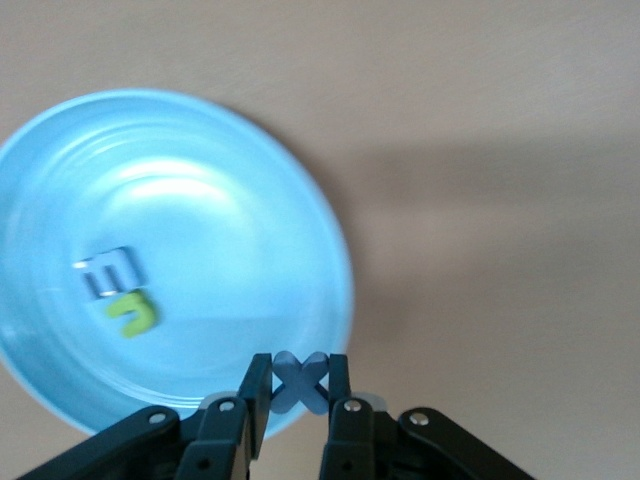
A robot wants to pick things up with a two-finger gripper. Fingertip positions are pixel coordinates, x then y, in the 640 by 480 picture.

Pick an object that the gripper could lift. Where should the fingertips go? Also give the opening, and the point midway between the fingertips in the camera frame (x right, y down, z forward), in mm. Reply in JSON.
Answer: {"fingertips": [[81, 227], [148, 358]], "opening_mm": 85, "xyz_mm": [-119, 29, 222]}

